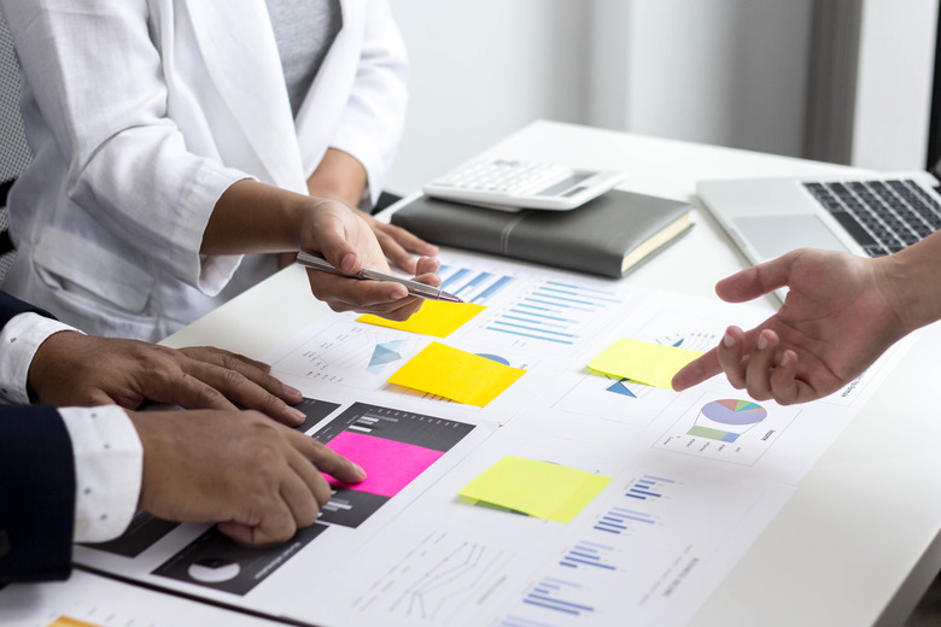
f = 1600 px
What's the end-to-end length of the silver pen at x=375, y=276? Reply in plain English. Answer: The longest side of the silver pen at x=375, y=276 is approximately 13.2 centimeters.
Estimate how far the yellow sticky note at x=536, y=487 lies from the white dress shirt cuff at x=104, y=470 in the physical scene. Reply in plain English. Answer: The direct distance between the white dress shirt cuff at x=104, y=470 and the yellow sticky note at x=536, y=487 works out to 27.6 centimeters.
Please tell me how long the calculator at x=521, y=186 is. Reply in plain English. Answer: At its longest, the calculator at x=521, y=186 measures roughly 18.3 centimeters.
Identify the one closer to the camera: the yellow sticky note at x=536, y=487 or the silver pen at x=375, y=276. Reply in plain English. Answer: From the camera's viewpoint, the closer of the yellow sticky note at x=536, y=487 and the silver pen at x=375, y=276 is the yellow sticky note.
How far is the calculator at x=521, y=186 located from the pink sticky note at x=381, y=462? Reply in plain English. Answer: The distance from the calculator at x=521, y=186 to the pink sticky note at x=381, y=462 is 43.3 centimeters.
